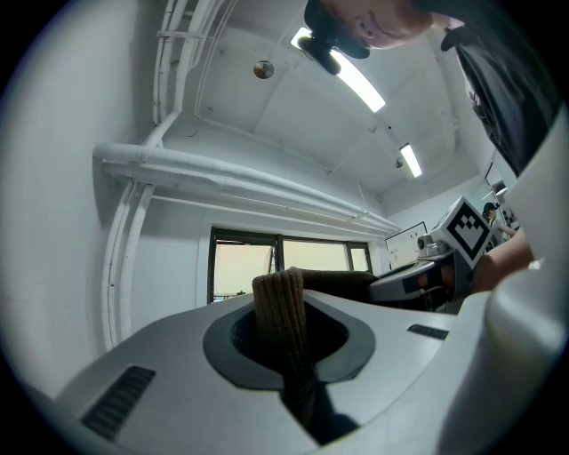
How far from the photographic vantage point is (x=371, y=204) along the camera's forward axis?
326.2 cm

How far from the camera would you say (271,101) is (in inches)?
57.28

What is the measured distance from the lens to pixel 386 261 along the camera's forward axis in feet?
9.357

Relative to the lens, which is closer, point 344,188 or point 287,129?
point 287,129

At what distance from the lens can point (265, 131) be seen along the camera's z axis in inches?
74.48

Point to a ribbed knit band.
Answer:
(278, 307)

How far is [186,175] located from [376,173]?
150.13 inches

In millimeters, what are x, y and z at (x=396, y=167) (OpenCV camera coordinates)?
(2368, -1239, 2199)

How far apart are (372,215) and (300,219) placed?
133.3cm

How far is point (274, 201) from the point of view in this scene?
4.610ft

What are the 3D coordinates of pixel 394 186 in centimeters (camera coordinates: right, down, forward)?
(336.7, -123.2, 334.7)

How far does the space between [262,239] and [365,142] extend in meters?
2.554

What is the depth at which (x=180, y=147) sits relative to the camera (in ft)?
3.760

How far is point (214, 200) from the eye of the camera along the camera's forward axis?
4.464 feet

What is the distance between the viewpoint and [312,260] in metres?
2.203

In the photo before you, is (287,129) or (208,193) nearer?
(208,193)

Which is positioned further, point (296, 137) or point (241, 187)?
point (296, 137)

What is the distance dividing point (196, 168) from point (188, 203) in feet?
1.738
